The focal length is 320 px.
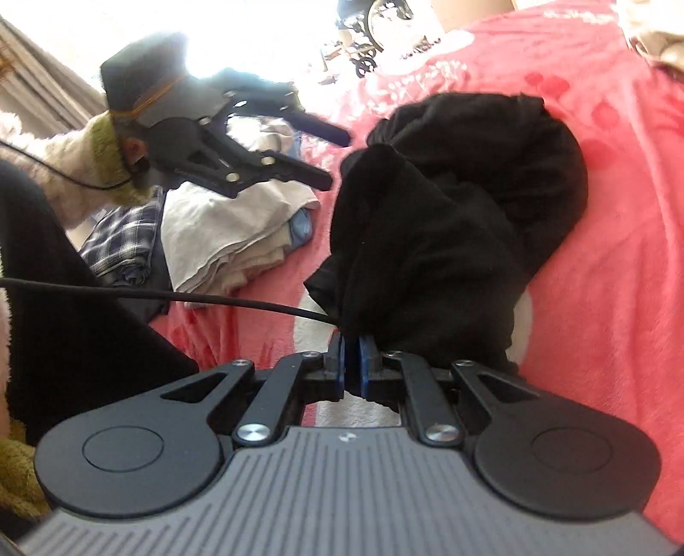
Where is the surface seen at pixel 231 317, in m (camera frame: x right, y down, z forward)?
(-0.168, 0.051, 0.439)

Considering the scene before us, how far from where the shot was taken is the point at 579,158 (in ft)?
0.77

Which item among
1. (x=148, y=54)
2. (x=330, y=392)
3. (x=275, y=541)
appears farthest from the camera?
(x=148, y=54)

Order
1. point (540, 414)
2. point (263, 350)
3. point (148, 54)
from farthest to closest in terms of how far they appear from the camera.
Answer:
point (263, 350) > point (148, 54) > point (540, 414)

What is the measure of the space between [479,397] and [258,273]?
440mm

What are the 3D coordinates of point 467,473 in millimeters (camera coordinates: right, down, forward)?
(22, 35, 49)

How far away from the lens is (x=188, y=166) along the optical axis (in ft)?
0.64

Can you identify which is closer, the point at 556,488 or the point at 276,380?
the point at 556,488

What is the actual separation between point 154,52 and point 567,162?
13.95 inches

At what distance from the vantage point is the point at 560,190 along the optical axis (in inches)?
9.29

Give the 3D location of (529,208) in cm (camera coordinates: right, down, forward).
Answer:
(16.3, -6.6, 25.0)

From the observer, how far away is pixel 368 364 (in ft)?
0.33

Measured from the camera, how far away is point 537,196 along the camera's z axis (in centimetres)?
24.5

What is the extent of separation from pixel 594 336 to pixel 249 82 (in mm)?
335

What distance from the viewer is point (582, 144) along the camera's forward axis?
0.28 m

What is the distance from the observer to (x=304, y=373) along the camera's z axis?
3.73 inches

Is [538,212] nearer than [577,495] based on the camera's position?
No

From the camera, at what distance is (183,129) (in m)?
0.19

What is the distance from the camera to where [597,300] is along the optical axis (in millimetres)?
200

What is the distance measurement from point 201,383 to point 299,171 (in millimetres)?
172

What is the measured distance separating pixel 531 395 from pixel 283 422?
0.07 m

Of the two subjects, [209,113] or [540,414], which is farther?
[209,113]
